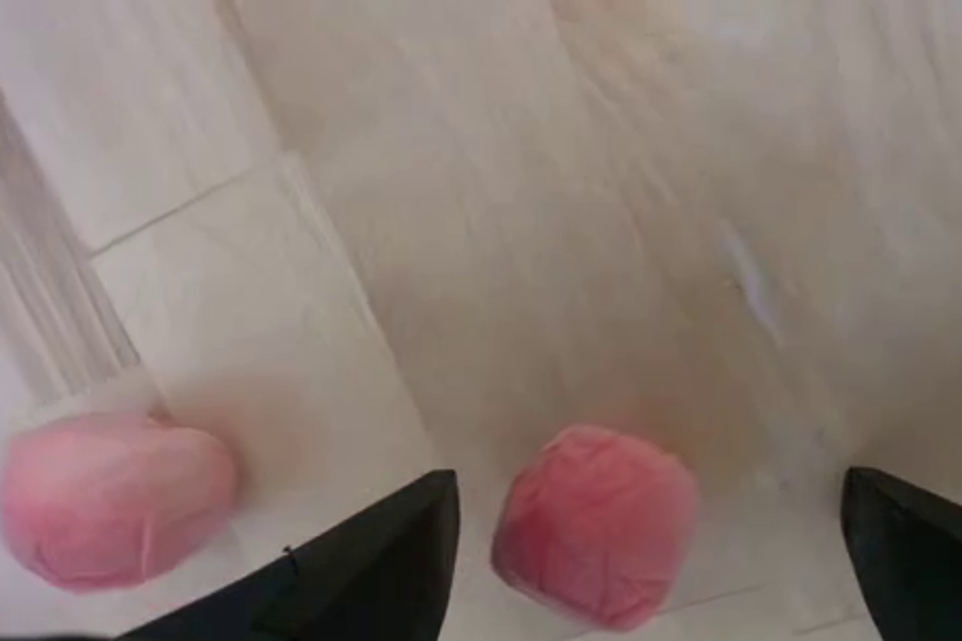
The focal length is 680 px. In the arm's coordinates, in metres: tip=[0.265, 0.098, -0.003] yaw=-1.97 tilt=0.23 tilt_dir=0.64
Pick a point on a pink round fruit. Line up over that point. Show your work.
Pink round fruit: at (596, 524)
Where the gripper would land: (648, 497)
Offset right in the picture: about -0.006 m
Offset up in the picture: about 0.000 m
Picture right, in the arm's axes = (cos(yaw), sin(yaw)) = (cos(-1.97), sin(-1.97)) = (-0.389, -0.921)
Picture up, in the arm's axes = (-sin(yaw), cos(yaw)) = (0.921, -0.389)
Move = offset right * picture right + offset up * picture up = -0.006 * (-0.389, -0.921) + 0.000 * (0.921, -0.389) = (0.002, 0.006) m
Goal = tip + move = (0.265, 0.098) + (0.002, 0.006) = (0.267, 0.104) m
Length of the move = sqrt(0.002^2 + 0.006^2) = 0.006 m
Lined up before moving (within 0.02 m)? 0.006 < 0.02, so yes
